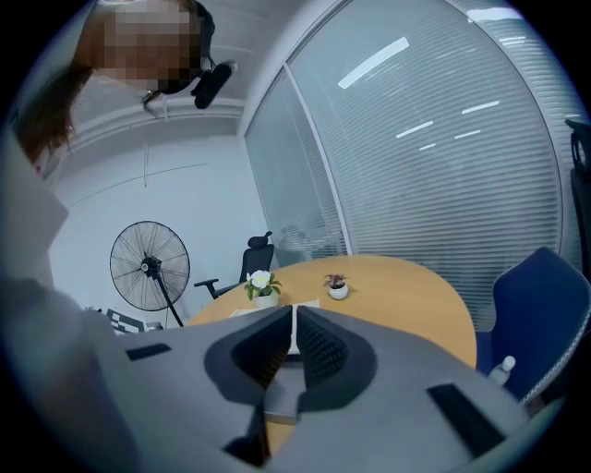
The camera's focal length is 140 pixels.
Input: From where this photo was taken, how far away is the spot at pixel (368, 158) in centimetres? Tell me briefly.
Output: 60.7 centimetres from the camera.
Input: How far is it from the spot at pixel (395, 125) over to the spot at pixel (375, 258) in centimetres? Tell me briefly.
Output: Straight line: 66.0 centimetres.
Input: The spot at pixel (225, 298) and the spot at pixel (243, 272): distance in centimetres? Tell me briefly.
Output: roughly 85.5 centimetres
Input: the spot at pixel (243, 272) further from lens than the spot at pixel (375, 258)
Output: yep
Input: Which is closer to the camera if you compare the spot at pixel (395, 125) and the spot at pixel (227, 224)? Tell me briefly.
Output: The spot at pixel (395, 125) sits closer.
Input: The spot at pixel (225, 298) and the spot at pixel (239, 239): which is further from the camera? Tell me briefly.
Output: The spot at pixel (239, 239) is deeper.
